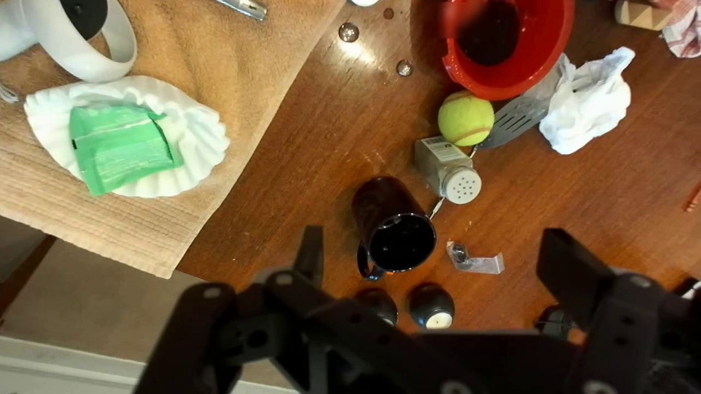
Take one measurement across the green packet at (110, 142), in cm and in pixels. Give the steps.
True size ≈ 8.4 cm
Edge pixels: (75, 155), (159, 125)
Apparent size = √((159 − 75)² + (155 − 125)²) = 89 px
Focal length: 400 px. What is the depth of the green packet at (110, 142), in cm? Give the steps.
Distance = focal length × true size / apparent size = 400 × 8.4 / 89 = 37.8 cm
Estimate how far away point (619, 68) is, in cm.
47.0
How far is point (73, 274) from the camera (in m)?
1.350
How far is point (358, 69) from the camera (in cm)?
45.2
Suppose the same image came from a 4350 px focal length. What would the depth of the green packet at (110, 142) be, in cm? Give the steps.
Distance = focal length × true size / apparent size = 4350 × 8.4 / 89 = 410.6 cm
